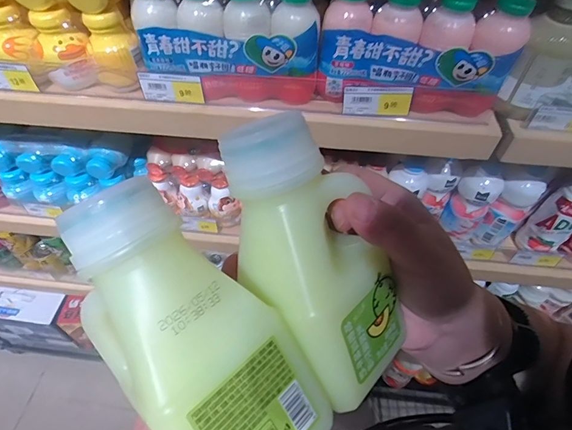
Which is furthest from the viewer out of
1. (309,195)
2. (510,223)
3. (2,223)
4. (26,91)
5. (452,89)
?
(2,223)

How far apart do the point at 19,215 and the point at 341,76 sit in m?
0.683

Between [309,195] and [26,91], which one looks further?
[26,91]

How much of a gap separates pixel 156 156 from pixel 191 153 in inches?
2.36

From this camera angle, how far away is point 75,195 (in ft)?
2.247

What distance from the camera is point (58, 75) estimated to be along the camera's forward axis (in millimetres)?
450

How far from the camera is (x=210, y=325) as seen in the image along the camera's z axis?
0.439ft

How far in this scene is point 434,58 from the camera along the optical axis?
37.2 cm

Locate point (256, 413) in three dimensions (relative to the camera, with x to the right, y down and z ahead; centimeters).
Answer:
(-1.1, 7.2, 13.4)

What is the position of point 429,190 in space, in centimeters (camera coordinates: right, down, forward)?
(23.9, -4.1, 60.6)

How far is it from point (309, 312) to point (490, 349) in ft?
0.453

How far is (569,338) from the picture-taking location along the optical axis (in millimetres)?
291

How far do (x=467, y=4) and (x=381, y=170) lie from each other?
10.56 inches

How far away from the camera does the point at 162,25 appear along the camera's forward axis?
1.285 feet

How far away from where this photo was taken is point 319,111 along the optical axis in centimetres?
45.9

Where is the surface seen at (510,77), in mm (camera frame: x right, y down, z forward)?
(249, -152, 401)

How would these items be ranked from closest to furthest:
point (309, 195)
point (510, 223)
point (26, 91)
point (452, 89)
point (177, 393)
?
point (177, 393)
point (309, 195)
point (452, 89)
point (26, 91)
point (510, 223)

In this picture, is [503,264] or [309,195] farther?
[503,264]

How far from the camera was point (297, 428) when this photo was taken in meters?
0.143

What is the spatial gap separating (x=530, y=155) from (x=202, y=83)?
0.412 m

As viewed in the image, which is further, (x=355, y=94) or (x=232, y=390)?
(x=355, y=94)

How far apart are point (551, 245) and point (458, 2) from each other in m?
0.511

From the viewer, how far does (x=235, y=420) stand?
0.130 m
